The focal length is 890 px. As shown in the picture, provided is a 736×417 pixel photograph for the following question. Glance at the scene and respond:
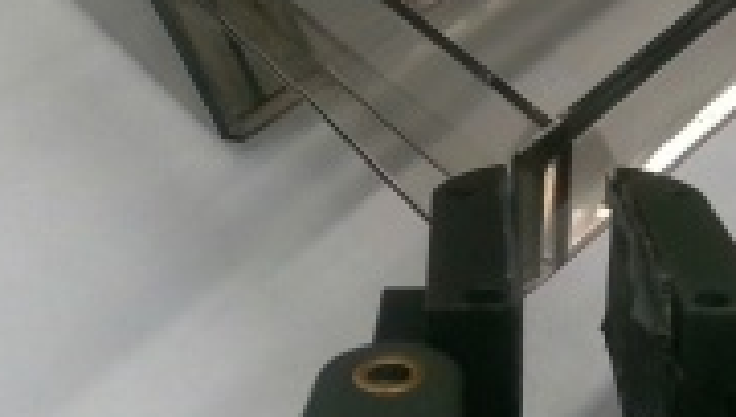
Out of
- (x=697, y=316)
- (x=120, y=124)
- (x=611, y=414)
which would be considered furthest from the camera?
(x=120, y=124)

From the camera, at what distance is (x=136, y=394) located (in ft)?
0.496

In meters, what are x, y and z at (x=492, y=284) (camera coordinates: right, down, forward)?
(0.012, 0.007, 0.081)

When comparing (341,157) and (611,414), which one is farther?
(341,157)

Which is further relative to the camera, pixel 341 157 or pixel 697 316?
pixel 341 157

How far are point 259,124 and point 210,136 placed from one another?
11 millimetres

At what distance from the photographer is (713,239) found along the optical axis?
8.6cm

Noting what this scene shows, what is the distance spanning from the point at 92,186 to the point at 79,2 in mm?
51

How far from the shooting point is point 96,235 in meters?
0.174

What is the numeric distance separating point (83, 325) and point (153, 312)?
0.012 metres

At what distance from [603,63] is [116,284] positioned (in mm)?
101

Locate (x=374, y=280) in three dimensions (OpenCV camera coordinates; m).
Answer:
(0.002, 0.012, 0.155)

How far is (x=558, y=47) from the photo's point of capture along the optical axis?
179 millimetres

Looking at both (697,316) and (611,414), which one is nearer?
(697,316)

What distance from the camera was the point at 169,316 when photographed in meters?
0.159

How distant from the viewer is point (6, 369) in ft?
0.524

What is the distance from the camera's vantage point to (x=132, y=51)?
196 mm

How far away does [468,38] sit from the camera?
0.185 m

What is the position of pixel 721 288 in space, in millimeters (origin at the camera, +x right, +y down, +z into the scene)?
(33, 7, 78)

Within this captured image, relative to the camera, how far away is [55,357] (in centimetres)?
15.9

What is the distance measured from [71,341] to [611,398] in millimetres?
92

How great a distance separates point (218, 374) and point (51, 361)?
3.0 cm

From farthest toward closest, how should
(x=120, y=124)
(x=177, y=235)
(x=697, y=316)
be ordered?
(x=120, y=124)
(x=177, y=235)
(x=697, y=316)
